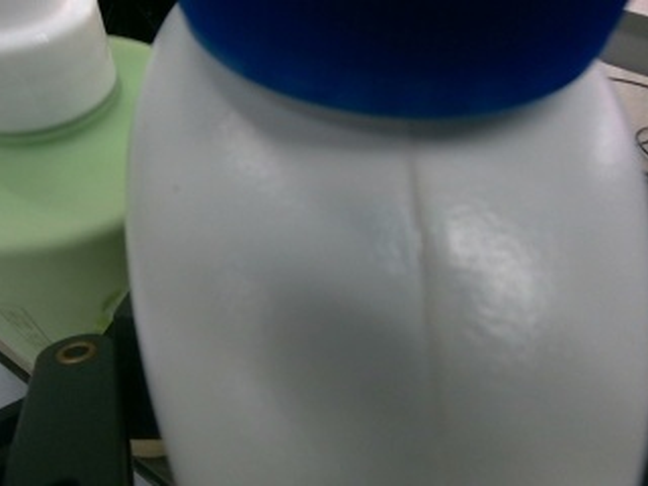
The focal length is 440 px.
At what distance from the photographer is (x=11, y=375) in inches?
9.20

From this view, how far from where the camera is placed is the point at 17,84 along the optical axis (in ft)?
0.257

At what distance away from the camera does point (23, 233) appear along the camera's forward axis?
79 millimetres

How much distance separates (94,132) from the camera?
87 millimetres

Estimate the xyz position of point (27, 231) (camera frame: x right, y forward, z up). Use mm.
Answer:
(-57, 79, 2)

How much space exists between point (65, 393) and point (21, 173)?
0.050 meters

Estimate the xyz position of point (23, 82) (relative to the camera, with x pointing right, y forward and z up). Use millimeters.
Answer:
(-57, 79, 31)

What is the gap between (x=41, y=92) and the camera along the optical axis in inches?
3.21

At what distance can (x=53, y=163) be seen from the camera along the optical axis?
0.285ft

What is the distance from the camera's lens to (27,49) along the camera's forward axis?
0.247 ft

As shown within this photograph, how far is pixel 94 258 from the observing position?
0.081 metres

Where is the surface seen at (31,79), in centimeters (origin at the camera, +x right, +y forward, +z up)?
(-5.6, 7.9, 3.1)

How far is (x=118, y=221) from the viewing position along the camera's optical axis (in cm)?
7.7

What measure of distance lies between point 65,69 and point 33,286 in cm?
4.5
